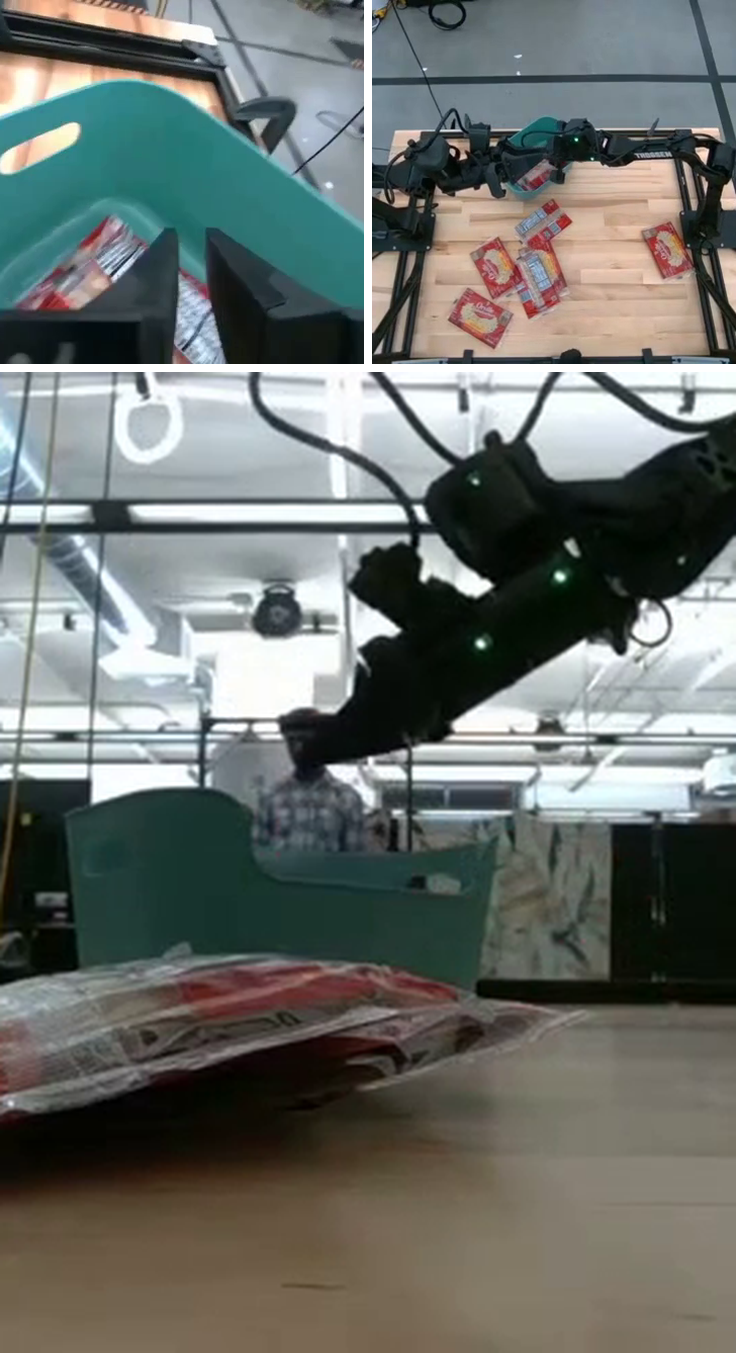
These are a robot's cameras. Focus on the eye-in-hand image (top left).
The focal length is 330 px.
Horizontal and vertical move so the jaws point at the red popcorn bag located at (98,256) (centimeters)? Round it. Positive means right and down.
[-5, +7]
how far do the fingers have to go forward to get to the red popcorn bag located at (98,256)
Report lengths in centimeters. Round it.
10
